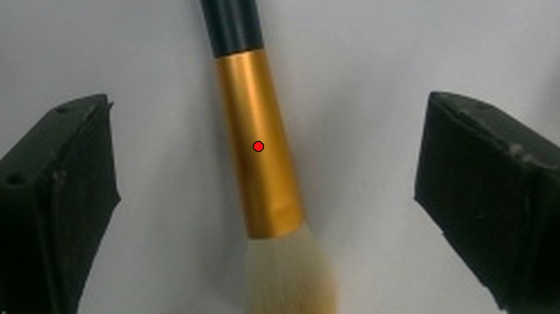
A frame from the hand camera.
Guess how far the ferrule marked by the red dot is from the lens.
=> about 11.6 centimetres
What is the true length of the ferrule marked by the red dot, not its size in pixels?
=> about 4.5 centimetres
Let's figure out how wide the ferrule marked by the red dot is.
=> about 1.4 centimetres
